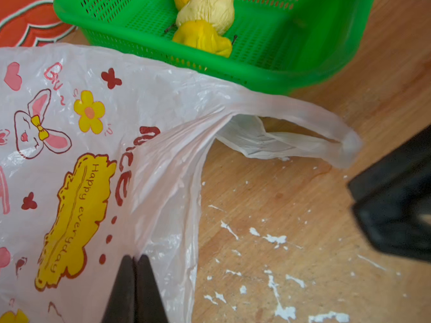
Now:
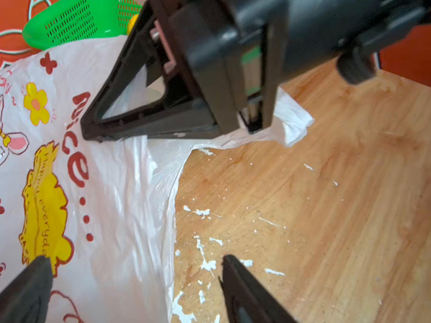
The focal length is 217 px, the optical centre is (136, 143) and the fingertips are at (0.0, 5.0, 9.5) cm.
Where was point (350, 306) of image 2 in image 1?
out of view
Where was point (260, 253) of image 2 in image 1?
[360, 306]
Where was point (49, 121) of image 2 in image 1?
[102, 133]
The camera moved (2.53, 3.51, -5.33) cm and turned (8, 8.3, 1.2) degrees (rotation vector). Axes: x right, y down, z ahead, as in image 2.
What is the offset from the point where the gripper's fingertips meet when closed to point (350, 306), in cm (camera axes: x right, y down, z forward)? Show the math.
In image 1: out of view, so can't triangulate
Depth by eye ≈ 20.5 cm
Right of the camera ≈ 20.3 cm
Down from the camera ≈ 14.5 cm
Offset = (right, down, depth) − fingertips = (20.3, 14.5, 20.5) − (0.0, 5.0, 9.5) = (20.3, 9.5, 11.0) cm
Would the fingertips close on that exact spot? no
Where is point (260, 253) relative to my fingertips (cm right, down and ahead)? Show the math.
In image 1: (360, 306)
Lens distortion: small
With the camera's turn undone = (360, 306) rotated by (-8, -8.3, -1.2) degrees = (327, 327)
Disparity in y = 327 − 253 = 74 px
Pixels from centre = 327 − 143 = 184 px
Depth = (focal length × move down − pixels from centre × move ahead) ÷ disparity = (217 × 3.51 − 184 × (-5.33)) ÷ 74 = (761.67 − (-980.72)) ÷ 74 = 1742.39 ÷ 74 = 23.5 cm
Right of the camera ≈ 13.4 cm
Down from the camera ≈ 11.2 cm
Offset = (right, down, depth) − fingertips = (13.4, 11.2, 23.5) − (0.0, 5.0, 9.5) = (13.4, 6.2, 14.0) cm
Would the fingertips close on that exact spot? no
